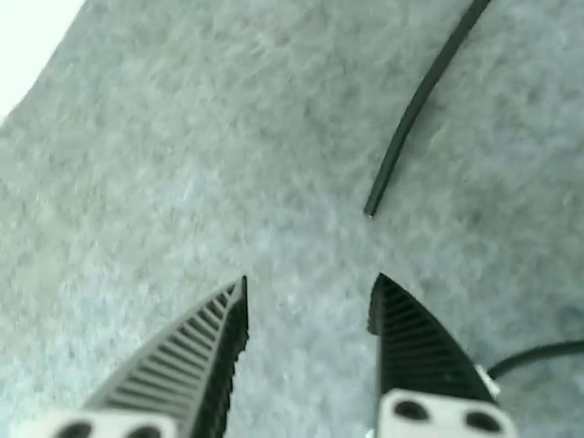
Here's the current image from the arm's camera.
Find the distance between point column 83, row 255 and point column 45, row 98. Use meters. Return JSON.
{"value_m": 0.092}
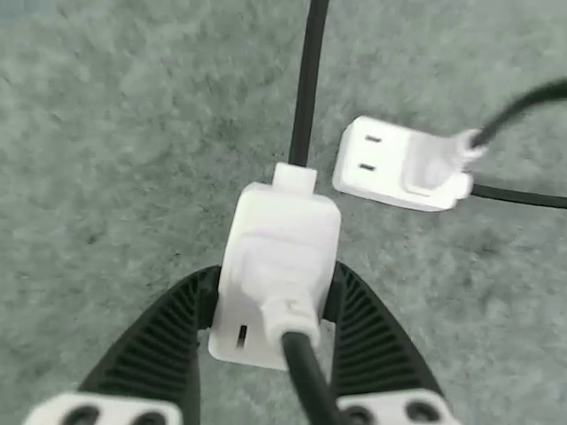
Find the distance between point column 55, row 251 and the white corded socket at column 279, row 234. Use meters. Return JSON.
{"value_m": 0.103}
